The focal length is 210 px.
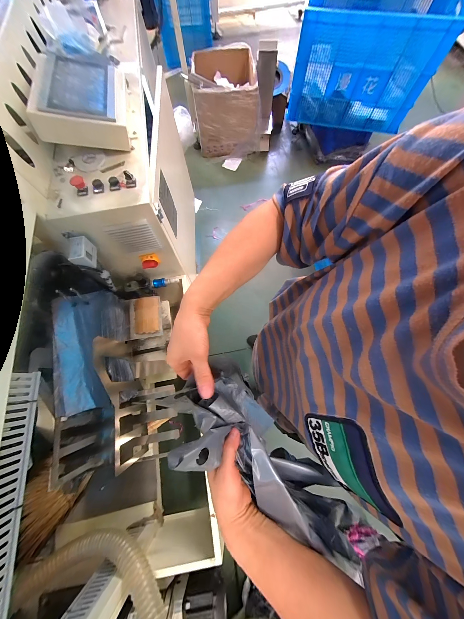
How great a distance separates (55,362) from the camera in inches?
25.19

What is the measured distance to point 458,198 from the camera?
0.485ft

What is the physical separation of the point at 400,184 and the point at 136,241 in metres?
0.725

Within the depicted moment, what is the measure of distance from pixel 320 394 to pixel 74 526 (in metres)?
1.208

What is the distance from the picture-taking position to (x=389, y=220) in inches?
7.39

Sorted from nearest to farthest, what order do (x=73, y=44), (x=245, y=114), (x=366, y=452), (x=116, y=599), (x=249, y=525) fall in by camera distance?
(x=366, y=452) < (x=249, y=525) < (x=116, y=599) < (x=73, y=44) < (x=245, y=114)

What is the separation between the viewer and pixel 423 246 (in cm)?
16.7

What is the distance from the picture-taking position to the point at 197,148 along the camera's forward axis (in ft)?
5.735

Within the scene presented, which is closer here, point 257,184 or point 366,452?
point 366,452

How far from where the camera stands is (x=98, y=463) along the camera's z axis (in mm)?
728

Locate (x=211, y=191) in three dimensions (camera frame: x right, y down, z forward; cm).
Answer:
(-15.9, -92.9, 163.6)

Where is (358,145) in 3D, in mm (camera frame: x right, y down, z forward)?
(938, -1211, 1530)

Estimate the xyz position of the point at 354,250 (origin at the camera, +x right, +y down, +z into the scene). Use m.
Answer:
(0.139, -0.067, 0.234)

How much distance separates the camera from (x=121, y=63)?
2.459 ft

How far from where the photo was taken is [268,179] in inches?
65.76

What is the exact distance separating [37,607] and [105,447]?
56.1 centimetres

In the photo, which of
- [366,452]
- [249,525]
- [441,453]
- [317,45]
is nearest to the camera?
[441,453]

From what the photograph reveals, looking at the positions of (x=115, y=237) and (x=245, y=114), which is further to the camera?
(x=245, y=114)

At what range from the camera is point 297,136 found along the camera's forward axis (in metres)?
1.779

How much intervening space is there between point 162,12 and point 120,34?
73.2 centimetres

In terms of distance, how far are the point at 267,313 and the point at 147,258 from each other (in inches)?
29.52

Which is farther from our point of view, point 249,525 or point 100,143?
point 100,143

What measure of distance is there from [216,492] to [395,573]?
20.8 centimetres
